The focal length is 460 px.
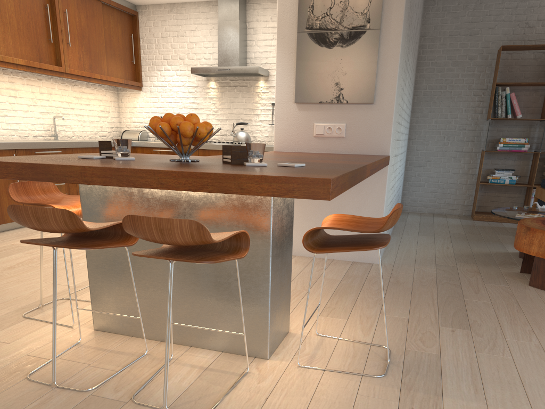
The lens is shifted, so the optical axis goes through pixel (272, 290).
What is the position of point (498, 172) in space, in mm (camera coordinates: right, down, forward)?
(3063, -1609, 6291)

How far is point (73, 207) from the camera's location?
2535 millimetres

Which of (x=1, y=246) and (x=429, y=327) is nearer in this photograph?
(x=429, y=327)

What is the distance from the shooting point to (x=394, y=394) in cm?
201

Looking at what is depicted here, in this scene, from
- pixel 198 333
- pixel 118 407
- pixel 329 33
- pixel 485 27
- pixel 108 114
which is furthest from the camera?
pixel 108 114

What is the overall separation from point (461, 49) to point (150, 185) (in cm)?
611

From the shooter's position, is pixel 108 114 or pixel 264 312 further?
pixel 108 114

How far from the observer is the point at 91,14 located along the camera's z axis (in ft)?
19.6

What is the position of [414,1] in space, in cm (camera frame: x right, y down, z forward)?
(136, -277, 443)

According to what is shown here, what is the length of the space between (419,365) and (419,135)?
5337 millimetres

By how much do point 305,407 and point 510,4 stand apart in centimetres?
648

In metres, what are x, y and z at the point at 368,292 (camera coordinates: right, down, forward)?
(0.69, 0.01, 3.33)

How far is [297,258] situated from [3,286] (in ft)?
7.65

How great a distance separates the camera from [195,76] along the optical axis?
6860 mm

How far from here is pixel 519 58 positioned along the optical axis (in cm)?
608

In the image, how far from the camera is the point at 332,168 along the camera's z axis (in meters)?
2.04

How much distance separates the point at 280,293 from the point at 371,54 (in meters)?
2.34

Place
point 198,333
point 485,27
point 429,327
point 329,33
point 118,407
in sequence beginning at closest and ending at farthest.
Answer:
point 118,407, point 198,333, point 429,327, point 329,33, point 485,27

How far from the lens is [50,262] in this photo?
12.7ft

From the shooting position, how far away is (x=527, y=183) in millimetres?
6364

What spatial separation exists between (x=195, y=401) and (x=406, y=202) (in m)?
5.92

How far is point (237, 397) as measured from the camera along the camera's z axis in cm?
196

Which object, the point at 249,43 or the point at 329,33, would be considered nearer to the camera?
the point at 329,33
